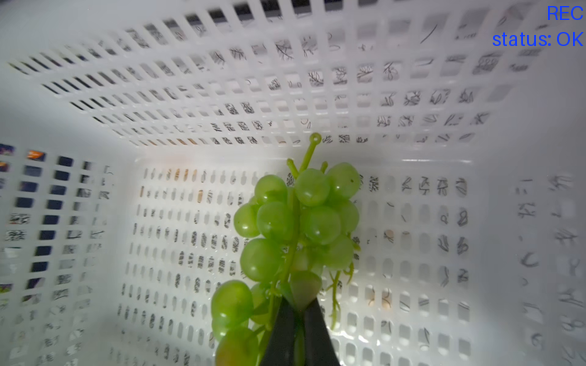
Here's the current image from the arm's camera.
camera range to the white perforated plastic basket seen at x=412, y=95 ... 0.09 m
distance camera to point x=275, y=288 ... 0.09 m
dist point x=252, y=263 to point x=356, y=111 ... 0.09 m
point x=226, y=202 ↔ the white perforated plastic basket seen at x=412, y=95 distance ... 0.14 m
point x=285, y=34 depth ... 0.07 m
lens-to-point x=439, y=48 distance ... 0.07 m
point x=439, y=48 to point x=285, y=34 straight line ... 0.05 m
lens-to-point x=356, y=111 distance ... 0.11 m
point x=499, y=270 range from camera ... 0.11 m
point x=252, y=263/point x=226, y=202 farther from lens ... point x=226, y=202
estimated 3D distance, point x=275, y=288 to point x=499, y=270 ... 0.11 m
